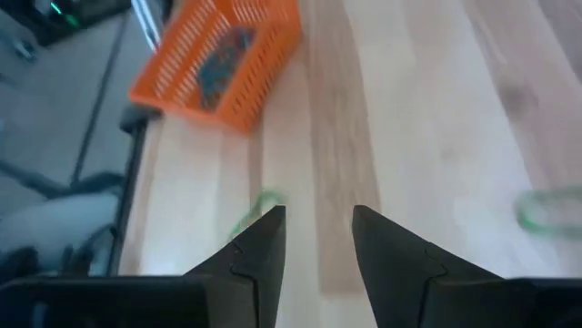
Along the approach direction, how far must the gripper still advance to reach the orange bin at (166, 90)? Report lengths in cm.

19.7

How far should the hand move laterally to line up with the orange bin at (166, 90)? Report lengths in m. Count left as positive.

0.133

